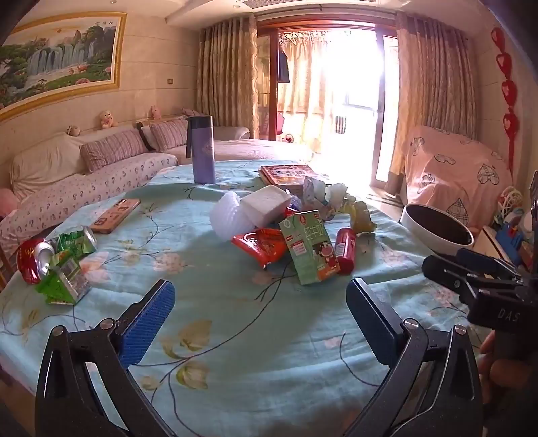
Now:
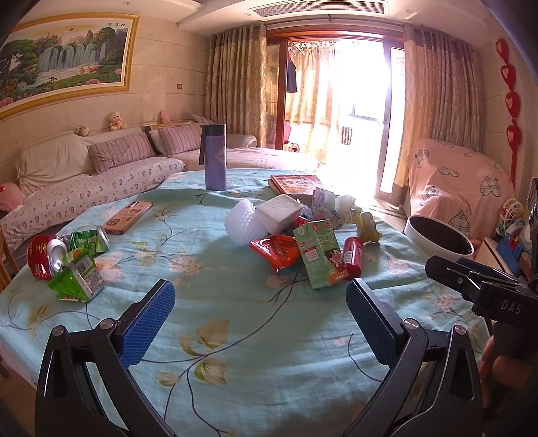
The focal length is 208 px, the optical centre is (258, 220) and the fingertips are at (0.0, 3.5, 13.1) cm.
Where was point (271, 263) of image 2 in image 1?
[257, 258]
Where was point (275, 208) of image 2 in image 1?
[260, 200]
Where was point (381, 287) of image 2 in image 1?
[376, 281]
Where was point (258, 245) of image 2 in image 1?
[241, 240]
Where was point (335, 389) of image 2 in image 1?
[324, 395]
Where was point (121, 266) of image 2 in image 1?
[107, 266]
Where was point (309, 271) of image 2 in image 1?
[297, 266]
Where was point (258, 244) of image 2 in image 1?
[241, 239]
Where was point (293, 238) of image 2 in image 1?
[279, 231]
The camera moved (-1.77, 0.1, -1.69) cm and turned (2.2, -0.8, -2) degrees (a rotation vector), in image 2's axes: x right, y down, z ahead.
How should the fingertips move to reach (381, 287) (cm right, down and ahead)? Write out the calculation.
Match in image 1: (376, 281)
Lens distortion: too large to triangulate
Depth ≈ 25.0 cm
Right of the camera ≈ 17.5 cm
Down from the camera ≈ 9.6 cm
From the fingertips = (right, down, depth) - fingertips = (17.5, 9.6, 25.0) - (0.0, 3.5, 13.1) = (17.5, 6.1, 11.9) cm
If I closed now, would that point be between the fingertips? no
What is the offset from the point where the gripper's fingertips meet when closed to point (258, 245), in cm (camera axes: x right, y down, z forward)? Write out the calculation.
Match in image 1: (241, 240)
Lens distortion: small
With the camera's turn undone = (241, 240) rotated by (-2.2, 0.8, 2) degrees = (243, 248)
Parallax in x = 243 - 258 = -15 px
Pixels from centre = 243 - 258 = -15 px
Depth = (focal length · move right - pixels from centre · move ahead) / parallax = (208 · (-1.77) - (-15) · (-1.69)) / (-15) = (-368.16 - 25.35) / (-15) = -393.51 / (-15) = 26.2 cm
Right of the camera = (x - centre x) · depth / focal length = (258 - 258) · 26.2 / 208 = 0.0 cm
Down from the camera = (y - centre y) · depth / focal length = (245 - 220) · 26.2 / 208 = 3.1 cm
From the fingertips = (right, down, depth) - fingertips = (0.0, 3.1, 26.2) - (0.0, 3.5, 13.1) = (0.0, -0.4, 13.1) cm
If I closed now, would that point be between the fingertips? no
